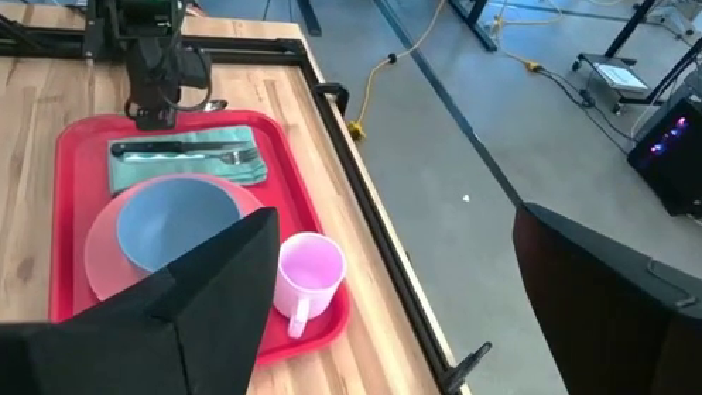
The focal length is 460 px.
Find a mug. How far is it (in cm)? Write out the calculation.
Pixel: (311, 256)
Endpoints: (304, 329), (316, 234)
Span in pixels = sqrt((316 - 304)^2 + (329 - 234)^2) = 96 px
Actual span ≈ 11.7 cm
Depth = focal length * actual span / span in pixels = 460 * 11.7 / 96 = 56.1 cm
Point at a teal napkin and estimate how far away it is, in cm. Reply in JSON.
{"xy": [129, 172], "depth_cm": 68.3}
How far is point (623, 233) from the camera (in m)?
2.282
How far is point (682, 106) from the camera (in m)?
2.527
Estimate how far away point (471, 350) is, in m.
1.587
